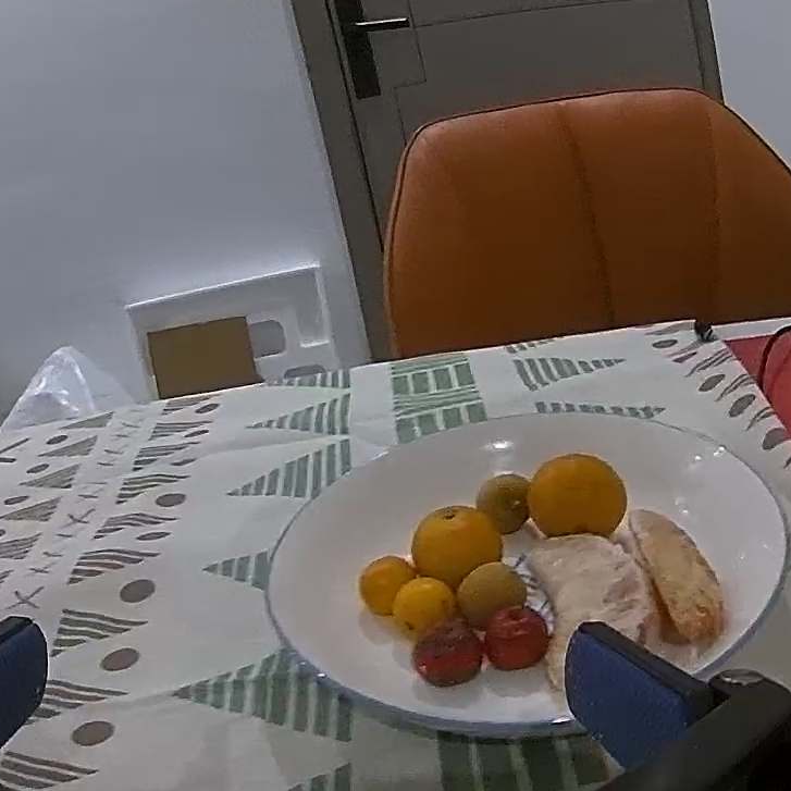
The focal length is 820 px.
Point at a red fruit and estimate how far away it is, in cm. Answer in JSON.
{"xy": [450, 653], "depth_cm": 28.3}
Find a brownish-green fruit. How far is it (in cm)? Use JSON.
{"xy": [505, 495], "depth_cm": 36.0}
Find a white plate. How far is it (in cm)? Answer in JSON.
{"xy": [687, 476], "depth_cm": 33.0}
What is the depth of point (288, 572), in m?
0.33
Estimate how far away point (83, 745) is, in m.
0.31
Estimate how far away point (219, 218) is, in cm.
179.1
